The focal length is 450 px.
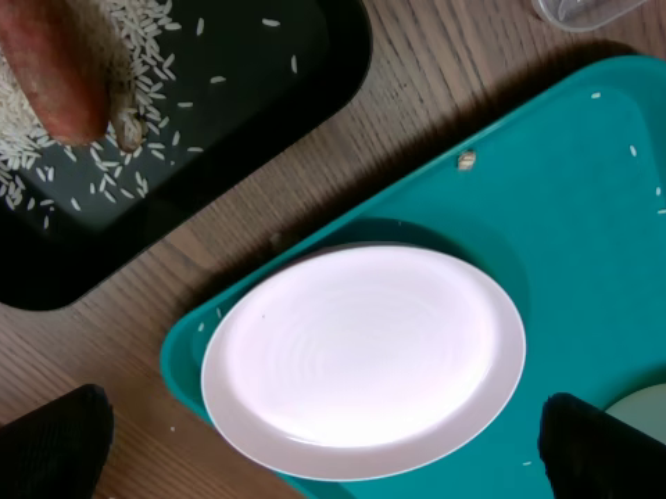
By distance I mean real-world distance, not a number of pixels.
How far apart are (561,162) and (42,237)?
25.7 centimetres

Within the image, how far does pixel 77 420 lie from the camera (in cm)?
8.2

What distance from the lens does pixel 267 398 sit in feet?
0.923

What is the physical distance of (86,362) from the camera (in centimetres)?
25.9

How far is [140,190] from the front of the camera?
207 millimetres

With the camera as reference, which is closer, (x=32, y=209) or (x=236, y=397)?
(x=32, y=209)

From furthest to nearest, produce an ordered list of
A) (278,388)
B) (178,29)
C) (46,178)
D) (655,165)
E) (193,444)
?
(193,444) → (278,388) → (655,165) → (46,178) → (178,29)

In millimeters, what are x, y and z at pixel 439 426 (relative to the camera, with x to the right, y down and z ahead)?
(72, 120, 305)

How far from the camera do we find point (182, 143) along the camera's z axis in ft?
0.651

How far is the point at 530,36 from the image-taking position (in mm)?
198

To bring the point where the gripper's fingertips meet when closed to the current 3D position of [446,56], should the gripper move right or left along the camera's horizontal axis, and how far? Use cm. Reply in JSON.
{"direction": "right", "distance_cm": 5.2}

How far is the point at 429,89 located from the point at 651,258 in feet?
0.570

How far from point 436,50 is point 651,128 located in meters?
0.118

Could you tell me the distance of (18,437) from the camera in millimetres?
68

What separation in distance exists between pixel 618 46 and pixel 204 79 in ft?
0.608

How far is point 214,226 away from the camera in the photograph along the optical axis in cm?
22.6

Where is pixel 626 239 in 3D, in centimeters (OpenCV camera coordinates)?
(16.7, -0.6, 25.6)

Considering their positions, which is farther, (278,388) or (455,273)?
(278,388)

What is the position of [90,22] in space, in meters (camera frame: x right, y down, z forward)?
(-0.092, -0.086, 0.168)

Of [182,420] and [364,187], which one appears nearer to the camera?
[364,187]

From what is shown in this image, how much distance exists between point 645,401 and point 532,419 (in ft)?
0.254

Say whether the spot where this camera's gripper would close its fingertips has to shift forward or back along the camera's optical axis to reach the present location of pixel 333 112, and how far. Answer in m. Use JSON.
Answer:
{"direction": "forward", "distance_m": 0.075}

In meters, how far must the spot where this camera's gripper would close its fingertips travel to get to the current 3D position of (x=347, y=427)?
0.228

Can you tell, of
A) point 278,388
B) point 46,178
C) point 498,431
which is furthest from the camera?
point 498,431

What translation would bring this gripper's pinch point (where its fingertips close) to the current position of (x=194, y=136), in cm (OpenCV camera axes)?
(-5.9, -8.4, 10.3)

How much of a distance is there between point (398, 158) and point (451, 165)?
2.6 centimetres

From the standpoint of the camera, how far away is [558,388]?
12.43 inches
